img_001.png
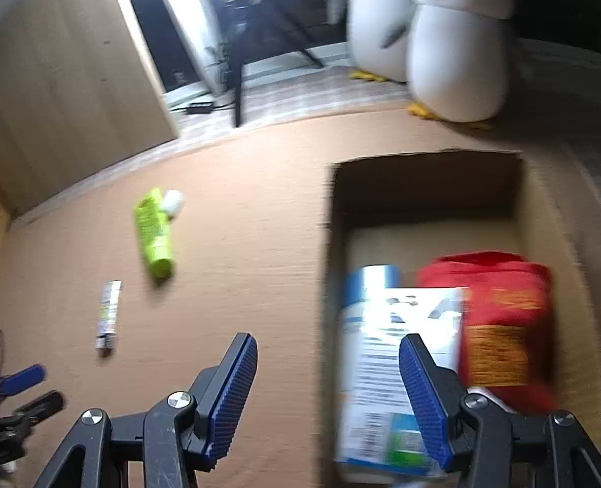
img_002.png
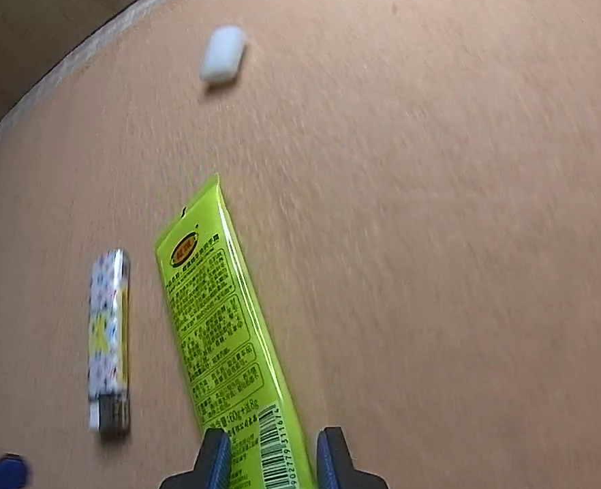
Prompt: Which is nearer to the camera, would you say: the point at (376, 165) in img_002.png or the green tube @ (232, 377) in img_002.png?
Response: The green tube @ (232, 377) in img_002.png.

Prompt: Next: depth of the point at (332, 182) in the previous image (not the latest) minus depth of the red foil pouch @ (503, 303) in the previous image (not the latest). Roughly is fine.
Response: 77 mm.

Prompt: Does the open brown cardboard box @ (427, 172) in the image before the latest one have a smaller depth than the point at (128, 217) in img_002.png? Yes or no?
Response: No.

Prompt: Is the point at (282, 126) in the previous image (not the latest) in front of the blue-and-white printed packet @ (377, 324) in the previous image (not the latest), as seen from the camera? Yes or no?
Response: No.

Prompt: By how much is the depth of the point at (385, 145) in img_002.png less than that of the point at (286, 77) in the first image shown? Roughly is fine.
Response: 346 mm.

